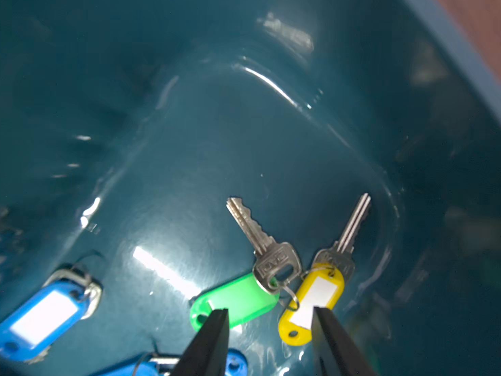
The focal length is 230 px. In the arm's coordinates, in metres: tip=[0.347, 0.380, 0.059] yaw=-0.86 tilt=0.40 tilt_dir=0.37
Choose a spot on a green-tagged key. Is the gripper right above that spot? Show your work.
Green-tagged key: at (247, 302)
Going straight down, the gripper lands at: (264, 287)
Error right in the image: about -0.009 m
Error up in the image: about -0.007 m
Image right, in the arm's axes = (cos(yaw), sin(yaw)) = (cos(-0.86), sin(-0.86)) = (0.652, -0.758)
Image up, in the arm's axes = (-sin(yaw), cos(yaw)) = (0.758, 0.652)
Move = error right * image right + error up * image up = -0.009 * (0.652, -0.758) + (-0.007) * (0.758, 0.652) = (-0.011, 0.002) m
New position = tip + move = (0.347, 0.380) + (-0.011, 0.002) = (0.336, 0.382) m
Distance to move = sqrt((-0.011)^2 + 0.002^2) = 0.011 m
Lined up (within 0.02 m)? 0.011 < 0.02, so yes
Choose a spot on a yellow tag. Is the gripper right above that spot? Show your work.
Yellow tag: at (320, 291)
Going straight down, the gripper lands at: (264, 287)
Error right in the image: about 0.031 m
Error up in the image: about -0.002 m
Image right, in the arm's axes = (cos(yaw), sin(yaw)) = (cos(-0.86), sin(-0.86)) = (0.652, -0.758)
Image up, in the arm's axes = (-sin(yaw), cos(yaw)) = (0.758, 0.652)
Move = error right * image right + error up * image up = 0.031 * (0.652, -0.758) + (-0.002) * (0.758, 0.652) = (0.019, -0.025) m
New position = tip + move = (0.347, 0.380) + (0.019, -0.025) = (0.366, 0.355) m
Distance to move = sqrt(0.019^2 + (-0.025)^2) = 0.031 m
Lined up (within 0.02 m)? 0.031 >= 0.02, so no
